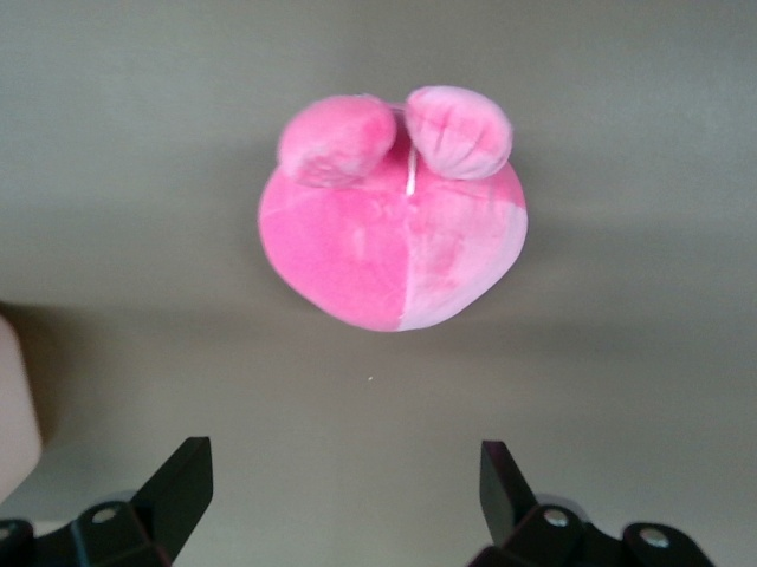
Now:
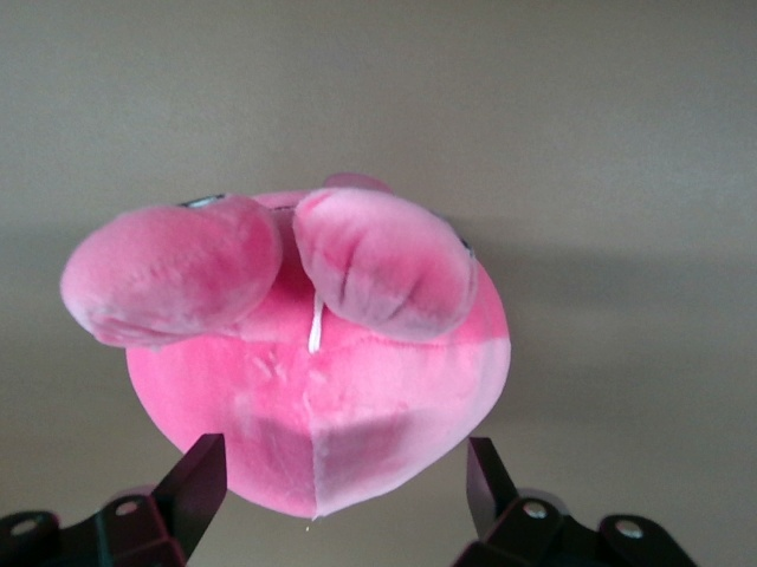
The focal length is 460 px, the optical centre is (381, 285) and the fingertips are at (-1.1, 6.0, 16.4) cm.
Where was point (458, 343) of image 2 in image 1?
[495, 198]
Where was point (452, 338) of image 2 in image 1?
[491, 194]
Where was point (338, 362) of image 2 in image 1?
[424, 201]
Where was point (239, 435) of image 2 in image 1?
[356, 258]
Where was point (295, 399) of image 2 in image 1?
[397, 226]
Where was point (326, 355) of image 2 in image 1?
[417, 197]
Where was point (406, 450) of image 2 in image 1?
[460, 273]
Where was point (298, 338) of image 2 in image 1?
[400, 187]
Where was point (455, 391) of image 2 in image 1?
[492, 232]
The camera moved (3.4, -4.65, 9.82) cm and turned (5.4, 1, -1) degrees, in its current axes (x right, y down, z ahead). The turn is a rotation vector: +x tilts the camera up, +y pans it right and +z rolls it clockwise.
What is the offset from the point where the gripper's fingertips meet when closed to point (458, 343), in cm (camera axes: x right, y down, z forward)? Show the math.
Match in image 1: (495, 198)
Lens distortion: small
With the camera's turn undone = (495, 198) rotated by (-5.4, -1, 1) degrees = (486, 244)
Parallax in y = 244 − 343 = -99 px
Pixels from centre = 244 − 285 = -41 px
Depth = (focal length × move down − pixels from centre × move ahead) ÷ parallax = (460 × (-4.65) − (-41) × 9.82) ÷ (-99) = (-2139 − (-402.62)) ÷ (-99) = -1736.38 ÷ (-99) = 17.5 cm
Right of the camera = (x − centre x) × depth ÷ focal length = (458 − 381) × 17.5 ÷ 460 = 2.9 cm
Down from the camera = (y − centre y) × depth ÷ focal length = (343 − 285) × 17.5 ÷ 460 = 2.2 cm
From the fingertips = (right, down, depth) − fingertips = (2.9, 2.2, 17.5) − (-1.1, 6.0, 16.4) = (4.0, -3.8, 1.1) cm
Between the fingers? no
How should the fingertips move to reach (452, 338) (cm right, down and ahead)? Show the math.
Match in image 1: (491, 194)
Lens distortion: small
With the camera's turn undone = (491, 194) rotated by (-5.4, -1, 1) degrees = (482, 240)
Parallax in y = 240 − 338 = -98 px
Pixels from centre = 240 − 285 = -45 px
Depth = (focal length × move down − pixels from centre × move ahead) ÷ parallax = (460 × (-4.65) − (-45) × 9.82) ÷ (-98) = (-2139 − (-441.9)) ÷ (-98) = -1697.1 ÷ (-98) = 17.3 cm
Right of the camera = (x − centre x) × depth ÷ focal length = (452 − 381) × 17.3 ÷ 460 = 2.7 cm
Down from the camera = (y − centre y) × depth ÷ focal length = (338 − 285) × 17.3 ÷ 460 = 2.0 cm
From the fingertips = (right, down, depth) − fingertips = (2.7, 2.0, 17.3) − (-1.1, 6.0, 16.4) = (3.8, -4.0, 0.9) cm
Between the fingers? no
